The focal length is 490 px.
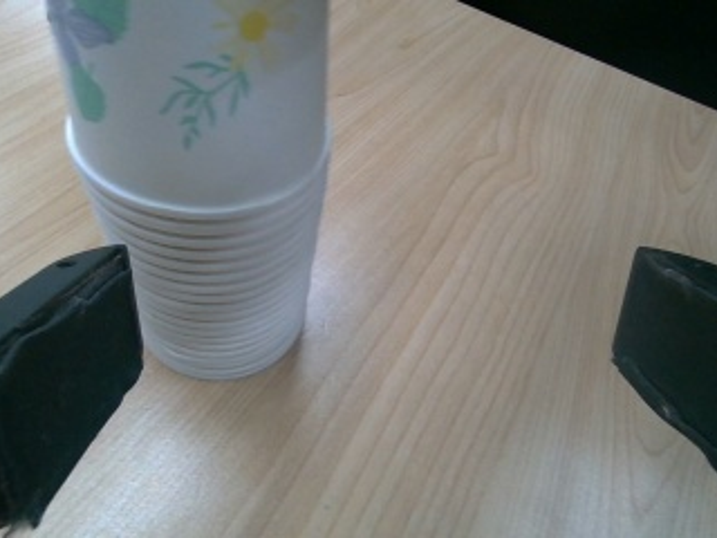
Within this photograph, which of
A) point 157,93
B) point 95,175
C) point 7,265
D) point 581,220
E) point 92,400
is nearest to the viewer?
point 92,400

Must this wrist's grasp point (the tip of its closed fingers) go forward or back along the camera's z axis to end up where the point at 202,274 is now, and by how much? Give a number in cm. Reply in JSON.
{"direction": "forward", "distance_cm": 2.5}

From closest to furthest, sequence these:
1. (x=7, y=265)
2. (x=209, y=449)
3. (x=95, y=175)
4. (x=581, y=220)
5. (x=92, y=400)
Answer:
1. (x=92, y=400)
2. (x=95, y=175)
3. (x=209, y=449)
4. (x=7, y=265)
5. (x=581, y=220)

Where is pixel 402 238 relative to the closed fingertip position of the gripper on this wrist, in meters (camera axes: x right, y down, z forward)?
(0.016, -0.018, 0.147)

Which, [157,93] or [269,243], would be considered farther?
[269,243]

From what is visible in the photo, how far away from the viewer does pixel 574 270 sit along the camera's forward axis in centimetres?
26.8

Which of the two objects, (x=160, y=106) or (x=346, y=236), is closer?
(x=160, y=106)

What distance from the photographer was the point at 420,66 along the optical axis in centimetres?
36.9

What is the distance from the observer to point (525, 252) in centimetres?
27.0

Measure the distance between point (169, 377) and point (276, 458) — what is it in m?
0.05

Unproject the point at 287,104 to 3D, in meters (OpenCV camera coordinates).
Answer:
(-0.016, -0.037, 0.110)

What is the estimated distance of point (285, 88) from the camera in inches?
4.20

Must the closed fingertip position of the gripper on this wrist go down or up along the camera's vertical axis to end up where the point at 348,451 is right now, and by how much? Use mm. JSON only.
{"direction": "down", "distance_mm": 68}

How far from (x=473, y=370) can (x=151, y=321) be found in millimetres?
136

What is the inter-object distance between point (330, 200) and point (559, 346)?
138 millimetres

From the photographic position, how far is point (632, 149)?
0.35m

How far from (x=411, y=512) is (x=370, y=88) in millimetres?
269

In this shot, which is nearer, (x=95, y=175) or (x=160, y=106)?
(x=160, y=106)

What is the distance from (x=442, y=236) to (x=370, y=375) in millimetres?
94

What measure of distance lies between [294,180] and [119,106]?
0.146 ft

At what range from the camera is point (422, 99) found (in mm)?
342

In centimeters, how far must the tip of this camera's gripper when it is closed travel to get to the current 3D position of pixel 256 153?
4.2

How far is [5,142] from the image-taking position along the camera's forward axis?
25.0 cm

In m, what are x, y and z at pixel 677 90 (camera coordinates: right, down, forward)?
(0.293, -0.164, 0.450)

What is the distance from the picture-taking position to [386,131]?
12.33 inches

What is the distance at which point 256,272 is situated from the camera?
0.14 m

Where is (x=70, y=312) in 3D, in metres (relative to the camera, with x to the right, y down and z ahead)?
(-0.042, 0.006, 0.070)
